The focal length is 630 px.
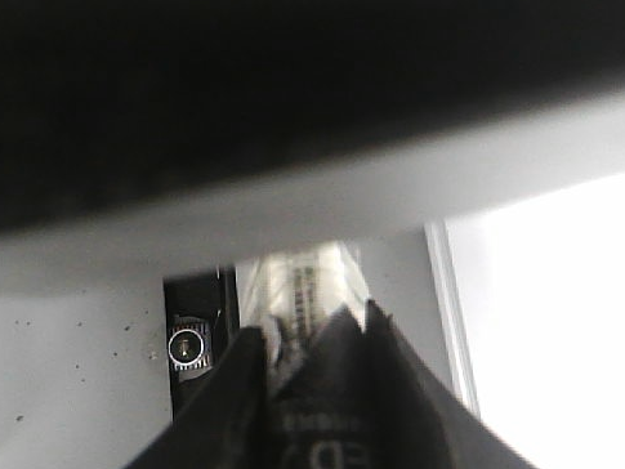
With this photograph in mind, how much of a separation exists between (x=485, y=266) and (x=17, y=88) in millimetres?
319

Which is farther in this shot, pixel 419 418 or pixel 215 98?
pixel 215 98

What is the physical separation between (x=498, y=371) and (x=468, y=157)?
0.262 metres

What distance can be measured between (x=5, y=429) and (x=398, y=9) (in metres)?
0.528

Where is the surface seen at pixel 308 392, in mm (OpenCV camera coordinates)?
(-1, 24, 99)

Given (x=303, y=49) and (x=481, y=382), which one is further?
(x=481, y=382)

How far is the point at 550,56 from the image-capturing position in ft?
0.398

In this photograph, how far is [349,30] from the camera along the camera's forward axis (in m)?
0.115

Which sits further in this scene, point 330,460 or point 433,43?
point 433,43

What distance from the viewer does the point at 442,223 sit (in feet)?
1.359

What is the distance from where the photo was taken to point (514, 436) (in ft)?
1.252

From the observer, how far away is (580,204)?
0.341 metres

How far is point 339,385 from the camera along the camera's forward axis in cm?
10.0

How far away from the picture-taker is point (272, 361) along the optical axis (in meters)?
0.105

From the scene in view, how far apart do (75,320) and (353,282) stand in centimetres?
57.7

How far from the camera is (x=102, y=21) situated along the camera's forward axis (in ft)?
0.368

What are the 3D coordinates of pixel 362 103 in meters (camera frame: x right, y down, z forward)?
(0.010, -0.027, 0.127)

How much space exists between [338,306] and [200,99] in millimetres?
48

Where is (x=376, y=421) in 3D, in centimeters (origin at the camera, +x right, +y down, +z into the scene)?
(1.0, 2.8, 9.6)

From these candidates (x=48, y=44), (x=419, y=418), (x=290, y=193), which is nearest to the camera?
(x=419, y=418)

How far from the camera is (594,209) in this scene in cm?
33.5

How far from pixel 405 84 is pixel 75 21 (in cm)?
6.3

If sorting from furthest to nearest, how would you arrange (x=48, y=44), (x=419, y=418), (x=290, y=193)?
1. (x=290, y=193)
2. (x=48, y=44)
3. (x=419, y=418)
